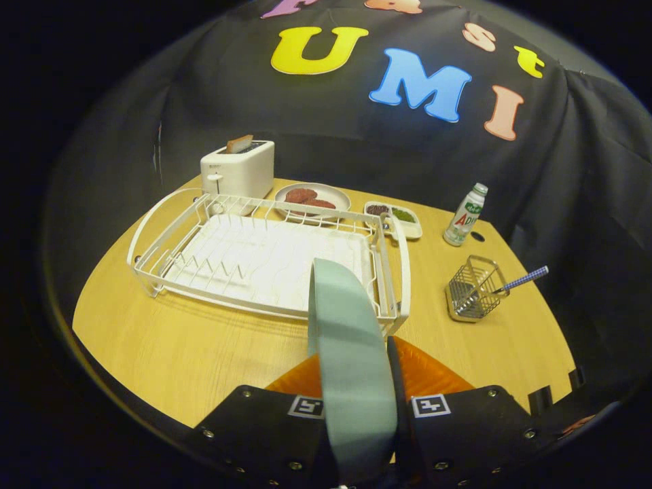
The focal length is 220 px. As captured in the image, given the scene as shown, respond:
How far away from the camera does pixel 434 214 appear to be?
0.665m

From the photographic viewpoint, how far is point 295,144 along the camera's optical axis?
701mm

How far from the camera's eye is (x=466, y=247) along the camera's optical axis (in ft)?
1.706

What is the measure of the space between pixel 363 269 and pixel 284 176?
553 millimetres

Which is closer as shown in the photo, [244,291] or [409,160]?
[244,291]

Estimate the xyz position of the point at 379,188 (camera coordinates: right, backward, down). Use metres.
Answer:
(0.194, -0.799, -0.245)

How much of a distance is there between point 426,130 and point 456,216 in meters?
0.427

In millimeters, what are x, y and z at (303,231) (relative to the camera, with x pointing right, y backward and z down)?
(-49, -476, -32)

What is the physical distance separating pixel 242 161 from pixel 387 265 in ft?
1.218

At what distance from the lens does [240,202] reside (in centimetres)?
45.3

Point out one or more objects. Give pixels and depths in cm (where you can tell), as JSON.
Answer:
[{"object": "white toaster", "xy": [238, 170], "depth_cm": 41.5}, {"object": "small wire basket", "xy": [473, 288]}, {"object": "white wire dish rack", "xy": [265, 261]}, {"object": "pale green plate", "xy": [348, 353]}, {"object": "spoon", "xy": [523, 280], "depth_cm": 23.5}, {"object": "wooden table", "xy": [157, 353]}]

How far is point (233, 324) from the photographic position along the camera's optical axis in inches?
11.38

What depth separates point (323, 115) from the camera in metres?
0.634

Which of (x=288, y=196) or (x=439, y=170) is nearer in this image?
(x=288, y=196)

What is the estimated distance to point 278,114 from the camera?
2.061ft

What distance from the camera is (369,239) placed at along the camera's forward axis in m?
0.480

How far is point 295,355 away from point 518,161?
1111 millimetres

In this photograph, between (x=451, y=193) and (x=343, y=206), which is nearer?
(x=343, y=206)
